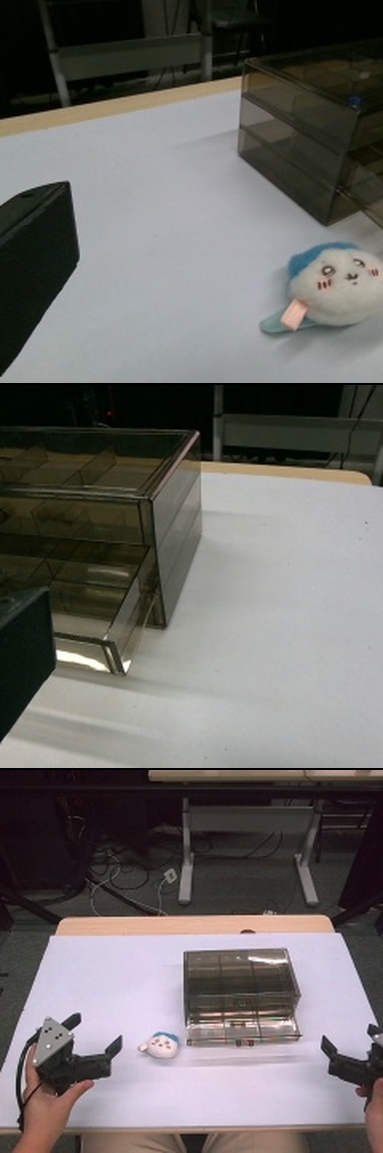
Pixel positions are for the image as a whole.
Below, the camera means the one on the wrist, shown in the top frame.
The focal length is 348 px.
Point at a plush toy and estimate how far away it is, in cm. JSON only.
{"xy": [334, 286], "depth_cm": 20.4}
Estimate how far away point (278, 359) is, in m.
0.20
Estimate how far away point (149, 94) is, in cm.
54.8
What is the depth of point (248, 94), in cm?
32.8
